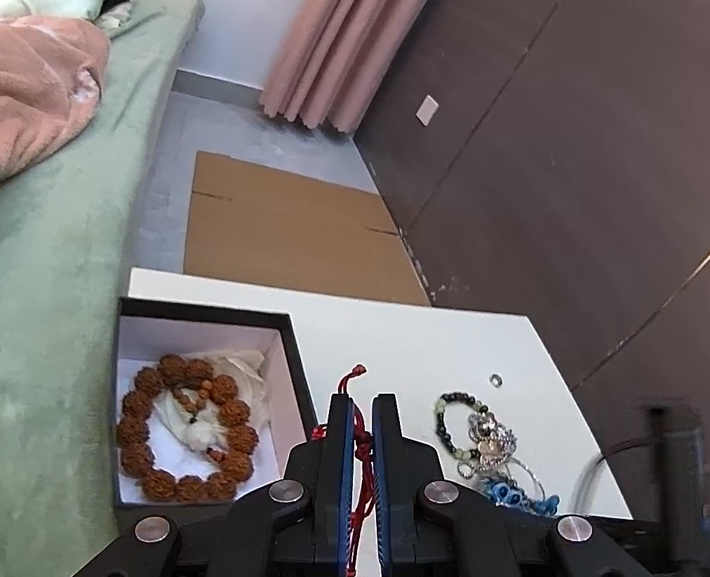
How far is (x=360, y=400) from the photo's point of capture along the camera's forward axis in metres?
0.313

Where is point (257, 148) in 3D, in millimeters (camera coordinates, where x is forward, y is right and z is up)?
(1431, -343, 490)

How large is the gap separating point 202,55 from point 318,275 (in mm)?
1053

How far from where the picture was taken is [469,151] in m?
1.164

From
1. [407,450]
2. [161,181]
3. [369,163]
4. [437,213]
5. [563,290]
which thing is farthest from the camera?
[369,163]

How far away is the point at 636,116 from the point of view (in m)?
0.702

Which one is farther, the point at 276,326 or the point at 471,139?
the point at 471,139

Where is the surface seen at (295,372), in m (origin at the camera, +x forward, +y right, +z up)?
(0.239, -0.034, -0.047)

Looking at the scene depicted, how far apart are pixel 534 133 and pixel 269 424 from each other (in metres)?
0.976

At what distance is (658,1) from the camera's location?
62.1 cm

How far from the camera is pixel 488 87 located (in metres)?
1.111

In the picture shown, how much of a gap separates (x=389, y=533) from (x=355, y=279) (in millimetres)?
1087

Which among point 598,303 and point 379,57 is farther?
point 379,57

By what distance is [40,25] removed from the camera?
0.367 meters

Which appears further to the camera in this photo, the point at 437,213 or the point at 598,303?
the point at 437,213

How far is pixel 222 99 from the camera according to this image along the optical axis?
157.3 cm

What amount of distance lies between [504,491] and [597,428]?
0.573m

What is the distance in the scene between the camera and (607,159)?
0.767 metres

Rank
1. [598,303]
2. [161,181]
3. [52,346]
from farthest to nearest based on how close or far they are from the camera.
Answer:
1. [161,181]
2. [598,303]
3. [52,346]

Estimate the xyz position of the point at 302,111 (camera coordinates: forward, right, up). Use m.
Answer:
(1.595, -0.206, 0.695)

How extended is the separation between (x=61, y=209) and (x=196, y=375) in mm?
207

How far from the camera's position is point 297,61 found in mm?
1394

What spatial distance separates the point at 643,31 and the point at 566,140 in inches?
13.38
